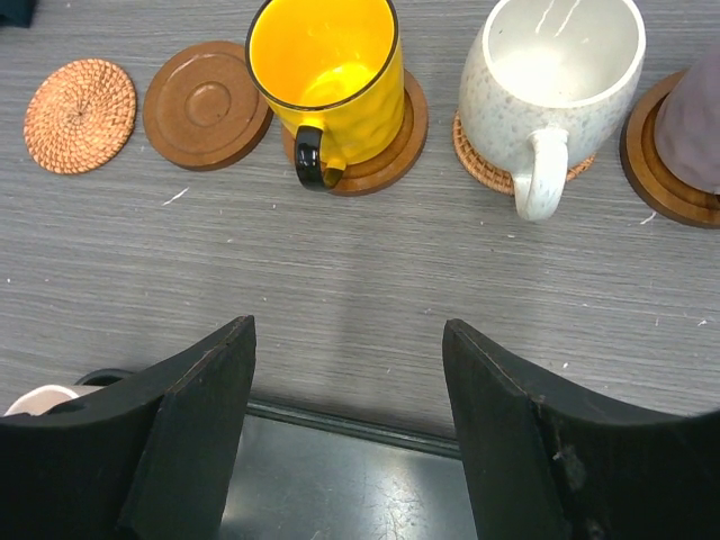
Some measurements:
**Question:** Compute the depth of the spot at (579, 60) in camera coordinates. No need to be exact. Write numbers in words.
**Answer:** ten inches

**Question:** Please identify which of the spot at (555, 185) and the spot at (254, 295) is nearest the camera.
**Answer:** the spot at (555, 185)

**Question:** Is the camera more than 8 inches away from the spot at (219, 251)?
**Answer:** yes

